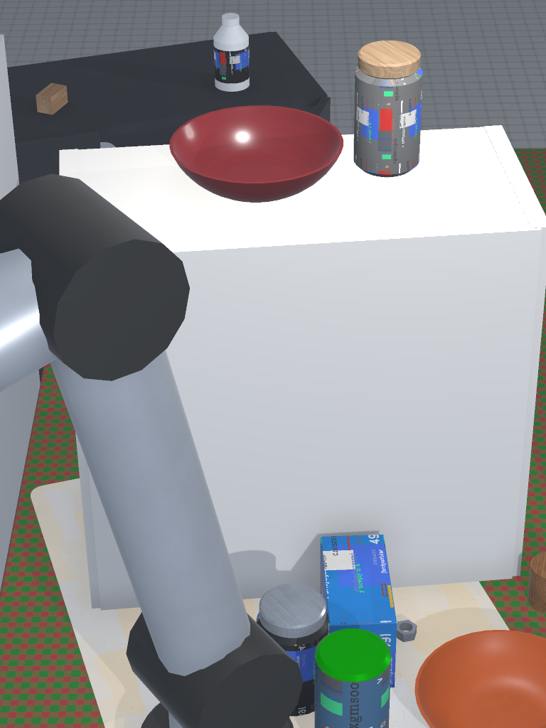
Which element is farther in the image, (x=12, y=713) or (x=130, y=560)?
(x=12, y=713)

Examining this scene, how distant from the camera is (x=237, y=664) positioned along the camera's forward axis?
141.5 centimetres

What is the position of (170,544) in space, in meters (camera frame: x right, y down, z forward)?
(-0.078, 0.139, 1.329)

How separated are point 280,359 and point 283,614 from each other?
231mm

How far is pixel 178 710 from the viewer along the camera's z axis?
144.2 cm

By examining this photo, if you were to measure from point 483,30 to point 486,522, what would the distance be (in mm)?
3770

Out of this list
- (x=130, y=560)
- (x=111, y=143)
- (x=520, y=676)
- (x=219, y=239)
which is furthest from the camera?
(x=111, y=143)

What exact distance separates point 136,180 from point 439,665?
0.534m

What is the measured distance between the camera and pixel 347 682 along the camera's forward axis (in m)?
1.470

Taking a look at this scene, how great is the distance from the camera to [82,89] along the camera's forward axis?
9.899ft

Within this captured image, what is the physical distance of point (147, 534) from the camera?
132.1cm

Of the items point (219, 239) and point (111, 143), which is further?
point (111, 143)

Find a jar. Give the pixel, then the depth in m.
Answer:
[387,108], 1.572 m

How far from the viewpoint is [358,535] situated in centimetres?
168.7

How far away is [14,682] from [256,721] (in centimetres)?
29.4

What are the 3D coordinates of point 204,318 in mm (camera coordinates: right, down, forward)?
(-61, -40, 1547)

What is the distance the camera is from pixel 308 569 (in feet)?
5.650

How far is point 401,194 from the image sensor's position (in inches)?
62.58
